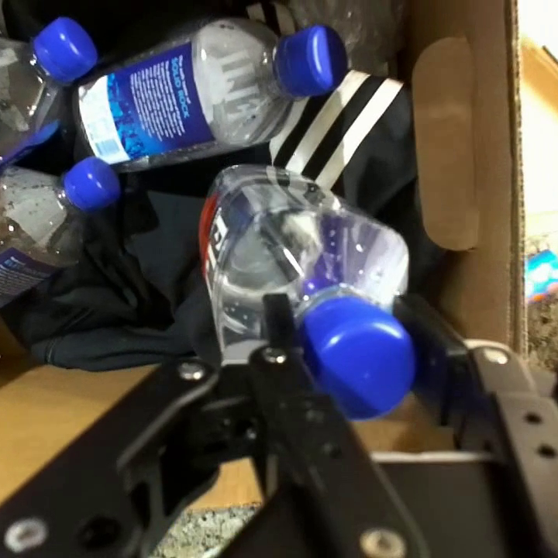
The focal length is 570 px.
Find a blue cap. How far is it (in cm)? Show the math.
Location: (357, 339)
Endpoints: (313, 307), (401, 398)
Span in pixels = √((401 - 313)² + (398 - 307)²) = 127 px
Real span ≈ 3.3 cm
Depth = focal length × real span / span in pixels = 570 × 3.3 / 127 = 14.8 cm
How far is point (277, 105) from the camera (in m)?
0.295
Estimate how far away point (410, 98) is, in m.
0.316
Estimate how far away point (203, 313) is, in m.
0.379
